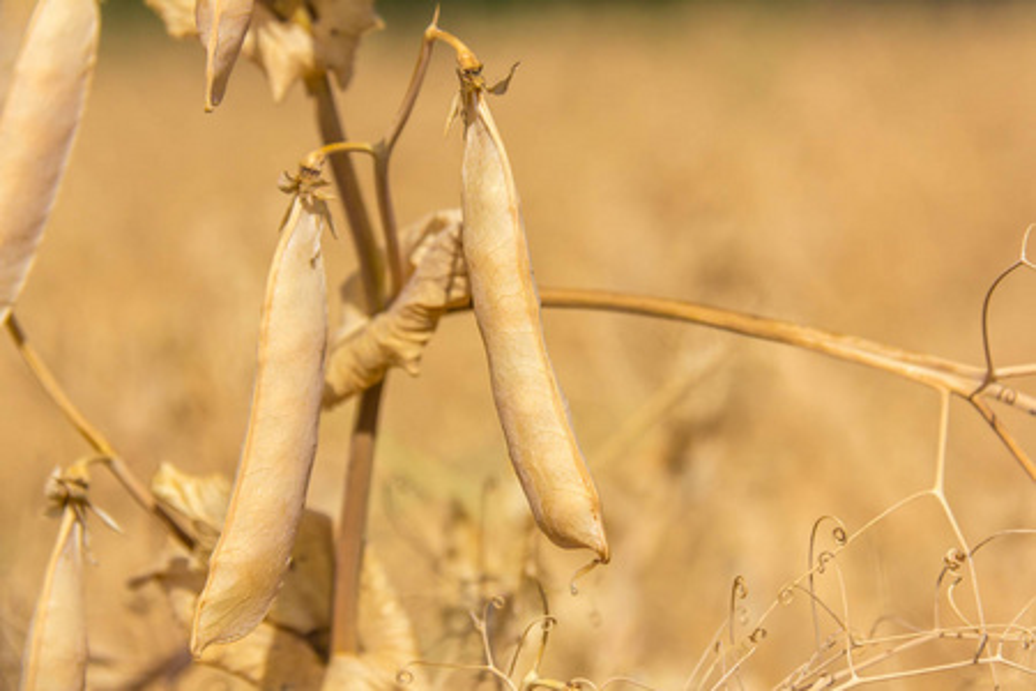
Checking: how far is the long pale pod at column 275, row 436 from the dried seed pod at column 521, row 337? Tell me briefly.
About 3.2 centimetres, straight-line.

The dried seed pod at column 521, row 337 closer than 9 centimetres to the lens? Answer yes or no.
no

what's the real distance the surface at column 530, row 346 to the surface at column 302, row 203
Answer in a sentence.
That's roughly 3.3 centimetres.

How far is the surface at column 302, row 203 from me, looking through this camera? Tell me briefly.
Maybe 21.4 centimetres.

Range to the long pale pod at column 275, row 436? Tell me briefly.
Around 21.2 centimetres.

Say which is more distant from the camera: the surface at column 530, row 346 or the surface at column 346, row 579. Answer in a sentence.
The surface at column 346, row 579 sits farther back.

